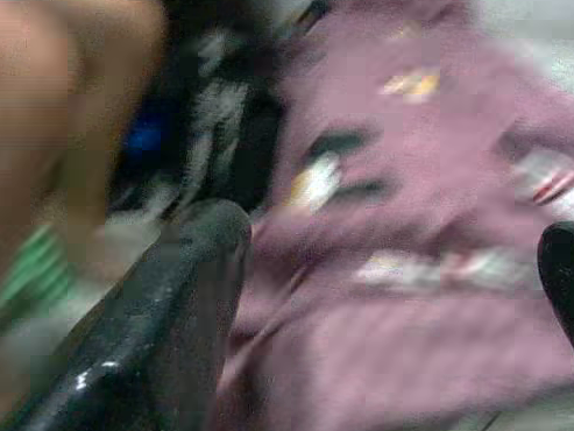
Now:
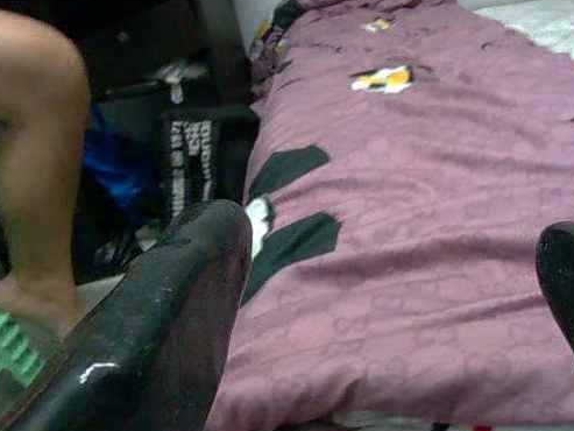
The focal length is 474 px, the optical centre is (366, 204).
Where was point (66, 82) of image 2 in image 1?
[142, 36]
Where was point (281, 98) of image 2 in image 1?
[320, 83]
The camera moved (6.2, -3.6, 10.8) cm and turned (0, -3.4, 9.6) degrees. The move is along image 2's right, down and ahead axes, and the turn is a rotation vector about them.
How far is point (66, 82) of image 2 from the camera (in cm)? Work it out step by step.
Same point in image 1: (142, 36)
Lens distortion: small
Corrected for the turn = (142, 36) rotated by (0, 3.4, -9.6) degrees = (151, 77)
Disparity in x = 151 - 66 = 85 px
Pixels from centre = 151 - 366 = -215 px
Depth = (focal length × move right - pixels from centre × move ahead) / disparity = (474 × 6.2 - (-215) × 10.8) / 85 = (2938.8 - (-2322)) / 85 = 5260.8 / 85 = 61.9 cm
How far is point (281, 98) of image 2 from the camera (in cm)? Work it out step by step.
Same point in image 1: (320, 83)
Lens distortion: small
Corrected for the turn = (320, 83) rotated by (0, 3.4, -9.6) degrees = (329, 91)
Disparity in x = 329 - 281 = 48 px
Pixels from centre = 329 - 366 = -37 px
Depth = (focal length × move right - pixels from centre × move ahead) / disparity = (474 × 6.2 - (-37) × 10.8) / 48 = (2938.8 - (-399.6)) / 48 = 3338.4 / 48 = 69.5 cm
